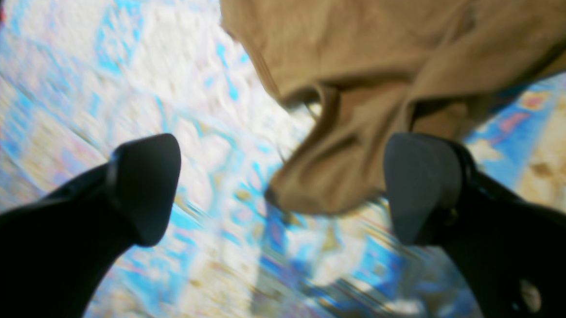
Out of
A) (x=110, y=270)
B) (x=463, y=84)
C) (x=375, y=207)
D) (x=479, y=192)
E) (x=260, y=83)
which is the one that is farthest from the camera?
(x=110, y=270)

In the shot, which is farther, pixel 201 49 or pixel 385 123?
pixel 201 49

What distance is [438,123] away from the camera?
14.3 centimetres

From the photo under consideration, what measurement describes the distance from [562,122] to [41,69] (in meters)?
0.602

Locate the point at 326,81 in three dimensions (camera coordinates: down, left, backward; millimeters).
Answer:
(-52, -29, -181)

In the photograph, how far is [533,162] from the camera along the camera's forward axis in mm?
137

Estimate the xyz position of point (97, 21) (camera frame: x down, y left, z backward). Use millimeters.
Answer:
(-180, 242, -355)

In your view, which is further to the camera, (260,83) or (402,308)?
(260,83)

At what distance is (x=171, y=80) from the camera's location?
0.274 metres

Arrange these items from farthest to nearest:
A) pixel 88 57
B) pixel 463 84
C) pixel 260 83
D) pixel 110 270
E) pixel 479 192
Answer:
pixel 88 57 > pixel 110 270 > pixel 260 83 > pixel 463 84 > pixel 479 192

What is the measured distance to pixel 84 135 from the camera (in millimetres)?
336

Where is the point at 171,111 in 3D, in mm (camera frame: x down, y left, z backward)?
(-47, 110, -268)

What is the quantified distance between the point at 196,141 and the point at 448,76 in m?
0.203

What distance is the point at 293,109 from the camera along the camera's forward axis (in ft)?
0.672

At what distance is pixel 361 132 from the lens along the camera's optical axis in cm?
16.2

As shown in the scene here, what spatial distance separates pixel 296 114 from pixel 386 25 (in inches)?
3.37

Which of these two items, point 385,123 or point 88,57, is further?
point 88,57

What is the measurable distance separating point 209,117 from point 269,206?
10.2cm

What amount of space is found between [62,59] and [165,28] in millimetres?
212

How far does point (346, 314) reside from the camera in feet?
0.553

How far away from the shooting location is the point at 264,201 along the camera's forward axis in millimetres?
207

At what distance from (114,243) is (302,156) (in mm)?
125

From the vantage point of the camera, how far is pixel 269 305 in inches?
7.59
